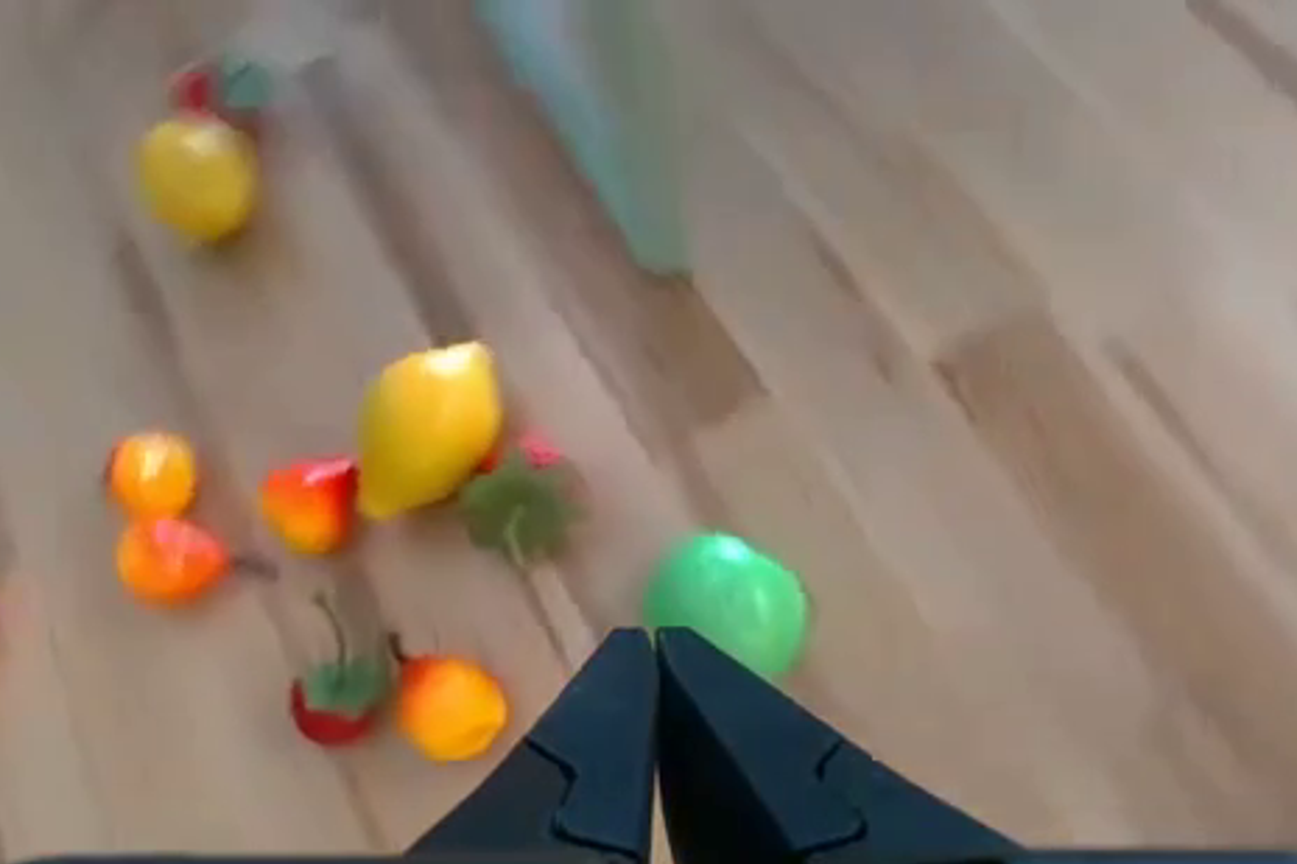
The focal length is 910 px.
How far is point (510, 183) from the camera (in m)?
0.334
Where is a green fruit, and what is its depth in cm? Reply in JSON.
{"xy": [722, 591], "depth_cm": 25.8}
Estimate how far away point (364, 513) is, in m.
0.314
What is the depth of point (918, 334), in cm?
28.2
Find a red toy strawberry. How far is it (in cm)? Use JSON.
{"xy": [339, 694], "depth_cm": 28.2}
